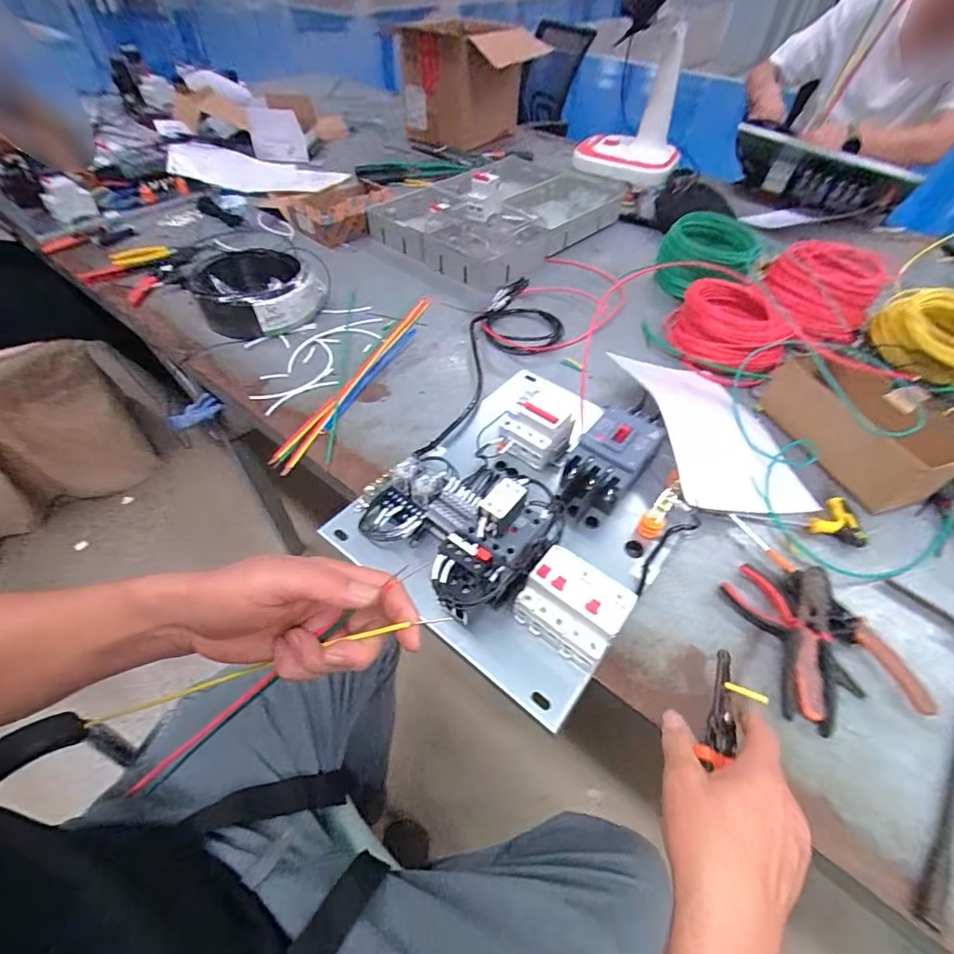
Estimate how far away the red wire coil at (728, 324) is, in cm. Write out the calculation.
Edges: (665, 333), (793, 333)
Real span ≈ 21.8 cm
Span in pixels = 793 − 665 = 128 px
Focal length ≈ 470 px
Depth = focal length × real span / span in pixels = 470 × 21.8 / 128 = 80.0 cm
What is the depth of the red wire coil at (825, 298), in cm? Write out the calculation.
Edges: (762, 280), (887, 280)
Real span ≈ 22.8 cm
Span in pixels = 887 − 762 = 125 px
Depth = focal length × real span / span in pixels = 470 × 22.8 / 125 = 85.7 cm
